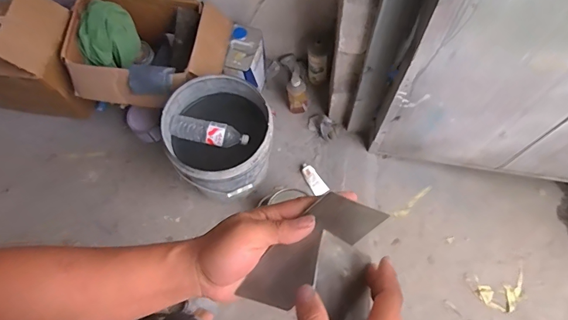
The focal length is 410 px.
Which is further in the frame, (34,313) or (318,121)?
(318,121)

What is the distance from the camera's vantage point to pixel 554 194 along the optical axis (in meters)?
1.677

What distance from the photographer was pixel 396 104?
114.8 centimetres

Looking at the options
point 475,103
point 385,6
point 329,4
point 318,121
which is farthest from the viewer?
point 318,121

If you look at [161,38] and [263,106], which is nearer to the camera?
[263,106]

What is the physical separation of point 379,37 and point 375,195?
60.9 cm

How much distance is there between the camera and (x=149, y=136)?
1.492m

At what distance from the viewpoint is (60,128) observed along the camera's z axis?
154.1 cm

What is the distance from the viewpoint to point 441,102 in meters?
1.116

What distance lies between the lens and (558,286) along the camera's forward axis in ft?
4.767

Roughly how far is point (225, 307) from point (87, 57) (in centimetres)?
92.5

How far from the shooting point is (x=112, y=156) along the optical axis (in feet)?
5.151

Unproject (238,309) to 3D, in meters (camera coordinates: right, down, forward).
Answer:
(-0.143, 0.471, 1.294)

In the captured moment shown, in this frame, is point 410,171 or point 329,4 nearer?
point 329,4

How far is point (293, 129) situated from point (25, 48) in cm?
91.3

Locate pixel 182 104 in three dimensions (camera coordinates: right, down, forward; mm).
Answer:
(-299, -166, 1213)

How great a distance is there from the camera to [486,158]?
139.6 centimetres

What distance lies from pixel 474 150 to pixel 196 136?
899 mm

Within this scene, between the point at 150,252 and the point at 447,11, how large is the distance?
2.428 feet

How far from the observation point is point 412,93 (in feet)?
3.590

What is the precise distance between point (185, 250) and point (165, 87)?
97.1cm

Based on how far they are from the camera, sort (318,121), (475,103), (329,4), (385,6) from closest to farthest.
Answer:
(385,6)
(475,103)
(329,4)
(318,121)

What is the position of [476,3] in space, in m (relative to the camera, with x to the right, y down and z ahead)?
(0.371, -0.300, 0.788)
